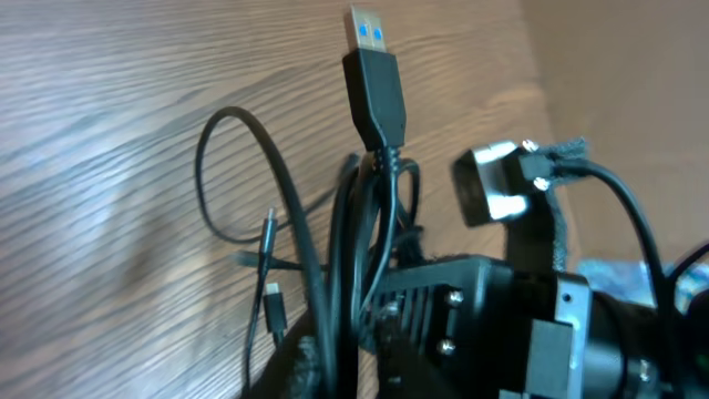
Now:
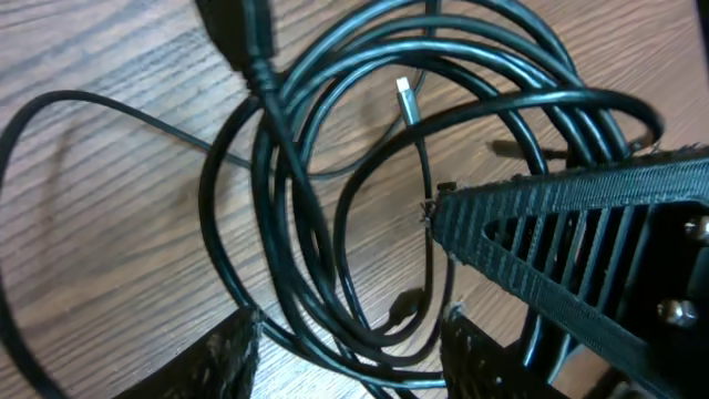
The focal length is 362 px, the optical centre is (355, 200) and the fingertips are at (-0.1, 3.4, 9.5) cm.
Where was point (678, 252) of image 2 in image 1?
[442, 312]
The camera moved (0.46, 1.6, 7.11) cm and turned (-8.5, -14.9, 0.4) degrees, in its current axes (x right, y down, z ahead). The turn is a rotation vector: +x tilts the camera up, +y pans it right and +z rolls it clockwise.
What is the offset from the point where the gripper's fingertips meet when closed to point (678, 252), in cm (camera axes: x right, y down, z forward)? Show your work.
Match in image 1: (442, 312)
Lens distortion: small
Without the rotation = (442, 312) rotated by (8.5, 14.9, -0.4) degrees = (546, 262)
Disparity in x = 546 - 678 = -132 px
Pixels from centre = 546 - 355 = 191 px
Depth = (focal length · move right - pixels from centre · move ahead) / disparity = (362 · 0.46 - 191 · 7.11) / (-132) = (166.52 - 1358.01) / (-132) = -1191.49 / (-132) = 9.0 cm
Right of the camera ≈ 8.2 cm
Down from the camera ≈ 1.3 cm
From the fingertips = (right, down, depth) - fingertips = (8.2, 1.3, 9.0) - (-0.1, 3.4, 9.5) = (8.3, -2.1, -0.5) cm
Between the fingers? no
